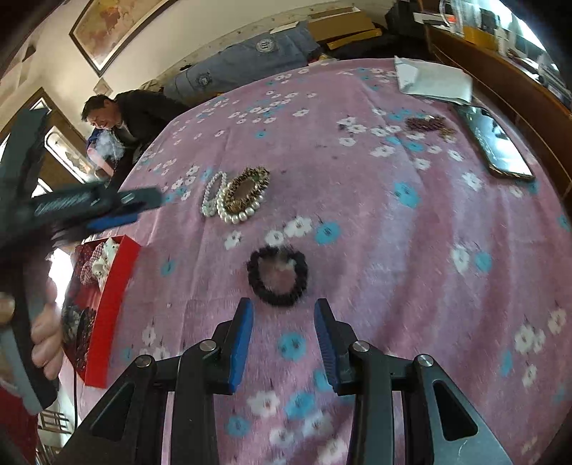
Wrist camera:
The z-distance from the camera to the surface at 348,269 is 0.17 m.
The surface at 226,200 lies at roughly 0.25 m from the camera.
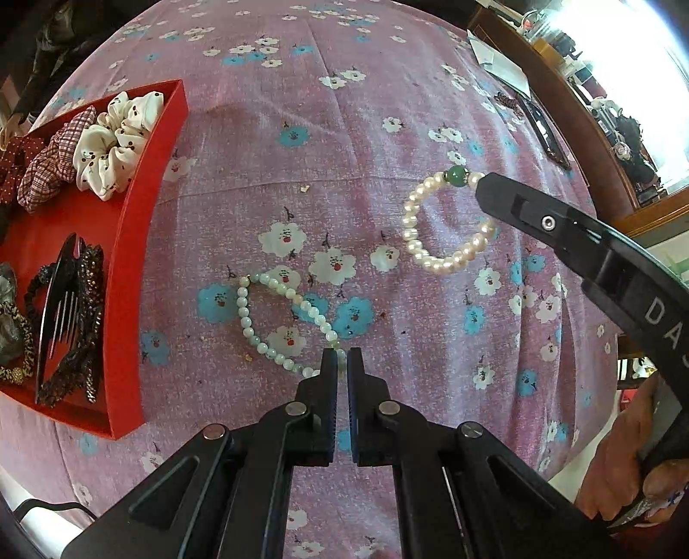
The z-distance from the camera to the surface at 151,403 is 0.11 m.
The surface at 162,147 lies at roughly 0.13 m from the camera.
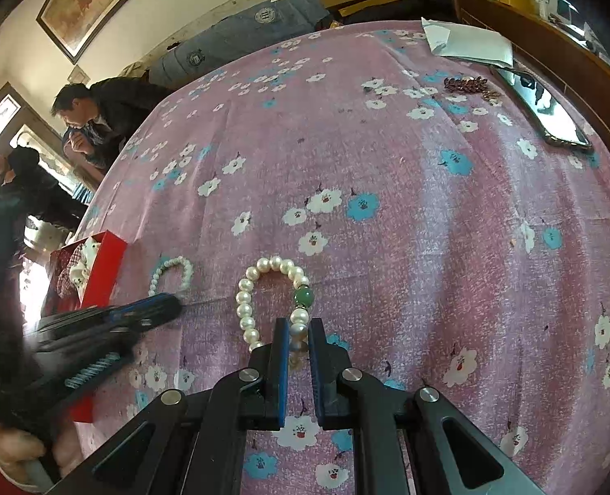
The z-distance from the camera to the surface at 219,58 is 1.21 m.
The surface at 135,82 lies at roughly 0.85 m from the camera.
